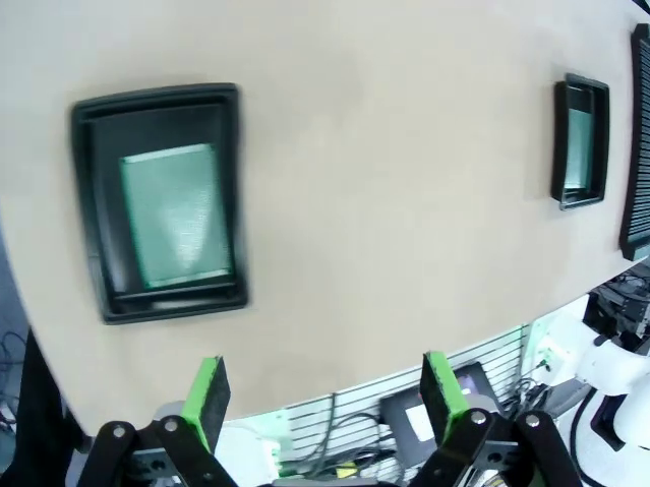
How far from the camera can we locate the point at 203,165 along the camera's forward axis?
0.293 metres

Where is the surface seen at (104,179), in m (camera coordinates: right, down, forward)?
(-0.186, -0.054, 0.266)

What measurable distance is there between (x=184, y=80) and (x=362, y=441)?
70.8 cm

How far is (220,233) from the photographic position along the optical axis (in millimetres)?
317

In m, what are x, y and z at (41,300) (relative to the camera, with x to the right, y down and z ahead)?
(-0.272, 0.053, 0.273)

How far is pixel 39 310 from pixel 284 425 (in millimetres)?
450

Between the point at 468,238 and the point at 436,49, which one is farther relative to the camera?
the point at 468,238

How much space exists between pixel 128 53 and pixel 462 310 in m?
0.470

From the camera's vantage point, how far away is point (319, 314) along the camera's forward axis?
37.9cm

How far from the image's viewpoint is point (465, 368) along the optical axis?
2.293 ft

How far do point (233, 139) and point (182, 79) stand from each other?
0.243 ft

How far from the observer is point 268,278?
346mm

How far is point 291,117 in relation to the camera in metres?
0.308

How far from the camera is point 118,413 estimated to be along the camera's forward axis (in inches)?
13.17

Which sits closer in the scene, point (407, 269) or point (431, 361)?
point (431, 361)

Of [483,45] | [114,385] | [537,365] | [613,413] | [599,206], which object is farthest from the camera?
[613,413]

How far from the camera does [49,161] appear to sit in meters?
0.244

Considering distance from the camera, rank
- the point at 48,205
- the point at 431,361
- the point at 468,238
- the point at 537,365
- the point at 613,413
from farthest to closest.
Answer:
the point at 613,413 > the point at 537,365 > the point at 468,238 > the point at 48,205 > the point at 431,361

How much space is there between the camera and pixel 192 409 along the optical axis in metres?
0.106

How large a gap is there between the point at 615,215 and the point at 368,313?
0.545 meters

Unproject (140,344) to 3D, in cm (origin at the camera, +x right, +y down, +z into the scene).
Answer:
(-18.3, 9.9, 32.2)

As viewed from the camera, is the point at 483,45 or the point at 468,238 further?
the point at 468,238

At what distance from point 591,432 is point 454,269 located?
320.8 cm
